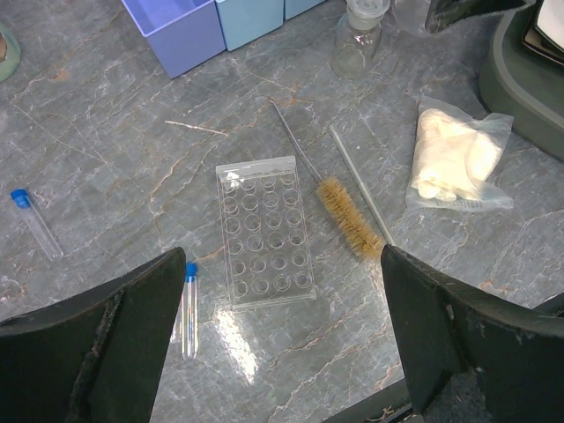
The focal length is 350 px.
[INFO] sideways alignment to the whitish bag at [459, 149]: 17 cm to the right.
